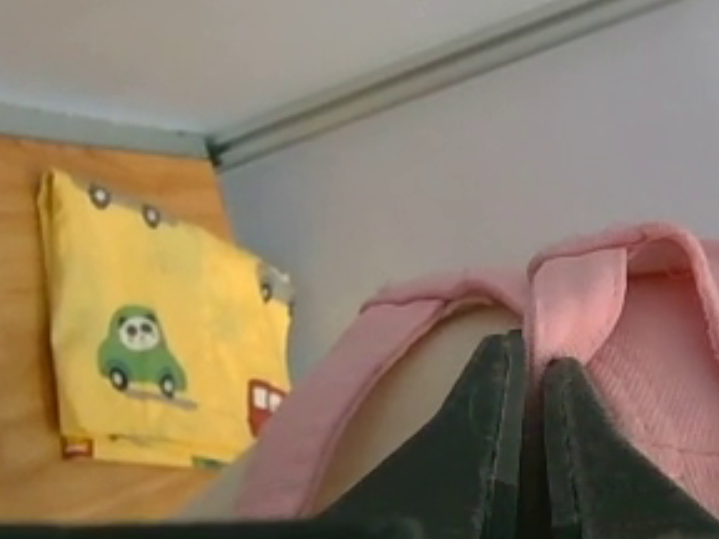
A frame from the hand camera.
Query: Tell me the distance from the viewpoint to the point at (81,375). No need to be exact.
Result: around 638mm
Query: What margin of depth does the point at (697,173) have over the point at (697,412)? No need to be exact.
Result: around 622mm
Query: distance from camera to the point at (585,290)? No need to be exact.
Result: around 151mm
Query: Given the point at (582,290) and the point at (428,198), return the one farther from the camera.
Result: the point at (428,198)
